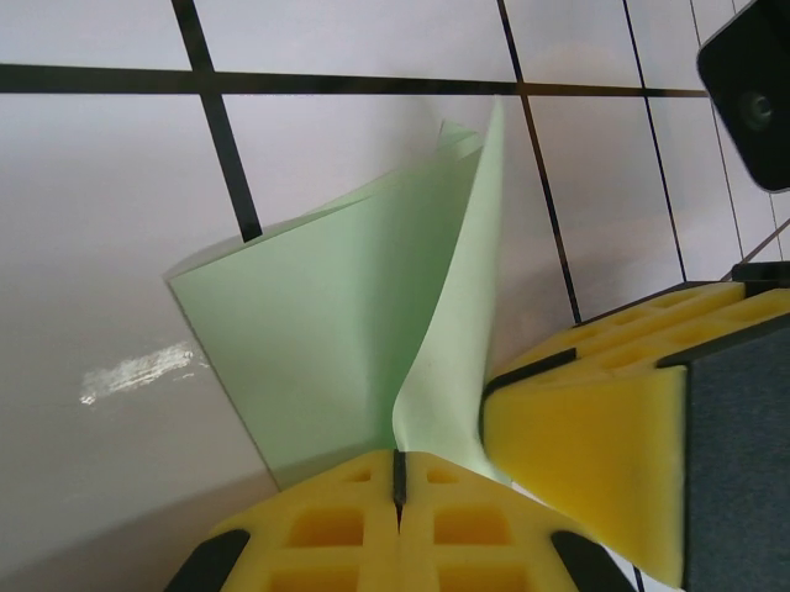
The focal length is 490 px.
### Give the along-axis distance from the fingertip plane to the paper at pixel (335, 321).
approximately 1.4 centimeters

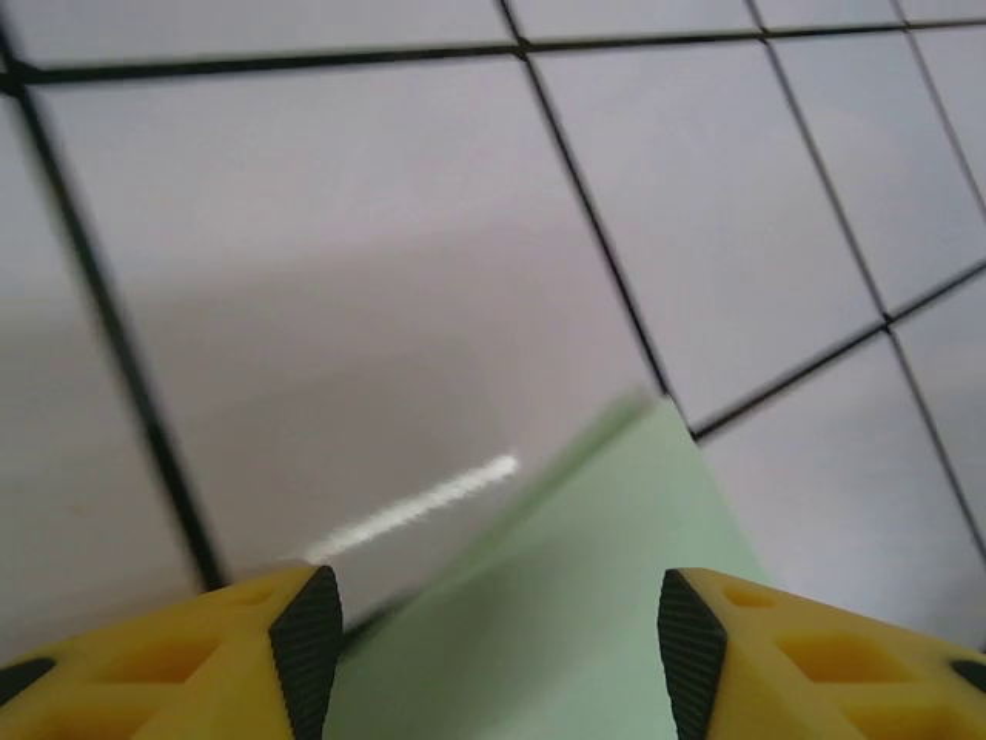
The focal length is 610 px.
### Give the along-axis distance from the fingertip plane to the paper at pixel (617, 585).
approximately 2.3 centimeters

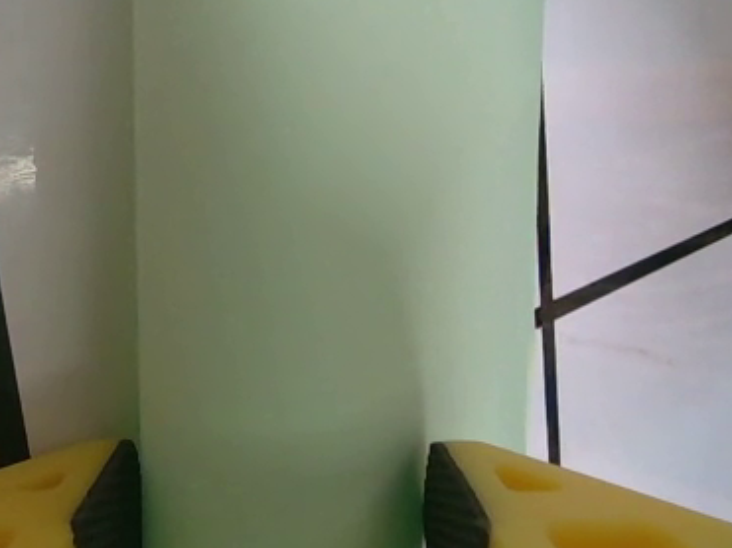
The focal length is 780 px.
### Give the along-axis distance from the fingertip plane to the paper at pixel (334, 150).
approximately 1.1 centimeters

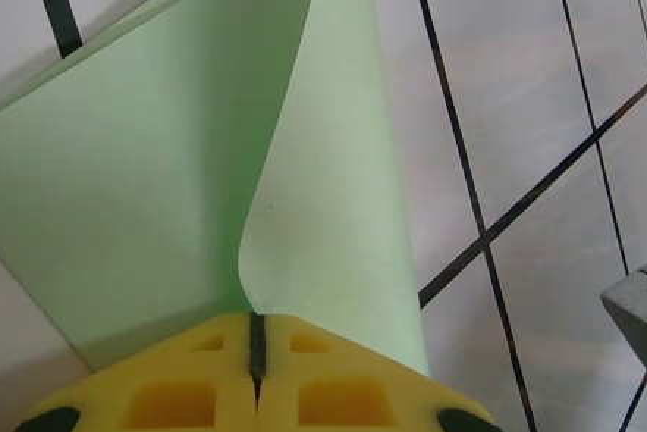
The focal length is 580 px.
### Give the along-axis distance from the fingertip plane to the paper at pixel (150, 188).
approximately 0.9 centimeters

